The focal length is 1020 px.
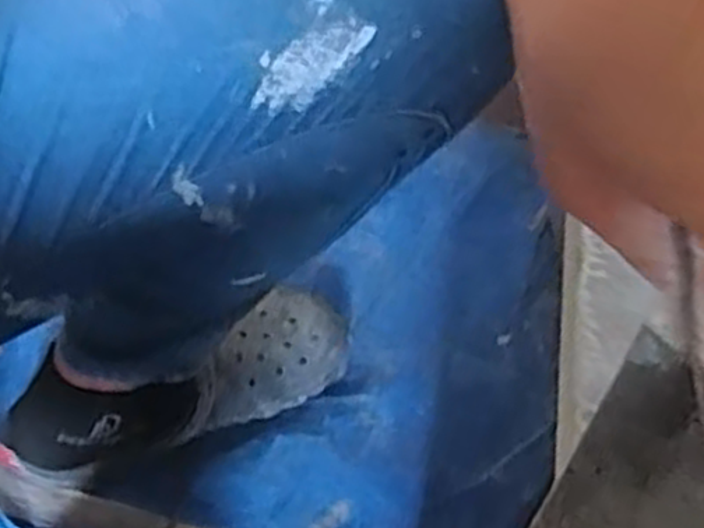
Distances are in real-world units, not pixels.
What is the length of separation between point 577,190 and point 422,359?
0.616m

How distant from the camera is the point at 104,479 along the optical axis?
0.760 meters

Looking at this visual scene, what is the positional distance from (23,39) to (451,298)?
0.501m

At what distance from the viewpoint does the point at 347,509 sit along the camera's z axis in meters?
0.785

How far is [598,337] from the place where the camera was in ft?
0.967

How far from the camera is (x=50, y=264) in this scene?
492mm

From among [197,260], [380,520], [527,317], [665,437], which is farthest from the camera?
[527,317]

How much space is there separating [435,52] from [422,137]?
0.052m

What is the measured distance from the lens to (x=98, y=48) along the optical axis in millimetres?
452

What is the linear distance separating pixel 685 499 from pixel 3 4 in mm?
349

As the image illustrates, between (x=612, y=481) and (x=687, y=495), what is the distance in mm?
21

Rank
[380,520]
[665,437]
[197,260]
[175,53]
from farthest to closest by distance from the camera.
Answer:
[380,520], [197,260], [175,53], [665,437]

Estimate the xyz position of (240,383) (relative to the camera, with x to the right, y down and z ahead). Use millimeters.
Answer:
(-87, 93, 784)

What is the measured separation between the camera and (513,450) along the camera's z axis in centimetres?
81.4

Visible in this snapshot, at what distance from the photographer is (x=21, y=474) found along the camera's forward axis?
0.786 metres

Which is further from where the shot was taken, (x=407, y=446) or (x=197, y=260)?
(x=407, y=446)

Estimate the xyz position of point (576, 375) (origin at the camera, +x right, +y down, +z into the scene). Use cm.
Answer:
(6.4, 3.2, 28.9)

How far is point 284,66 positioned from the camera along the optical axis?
18.05 inches

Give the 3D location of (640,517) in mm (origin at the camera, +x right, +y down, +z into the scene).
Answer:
(77, 68, 269)

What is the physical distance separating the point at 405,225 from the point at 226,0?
0.484 metres

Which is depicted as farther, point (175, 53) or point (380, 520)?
point (380, 520)

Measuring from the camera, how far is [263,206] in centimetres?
50.8
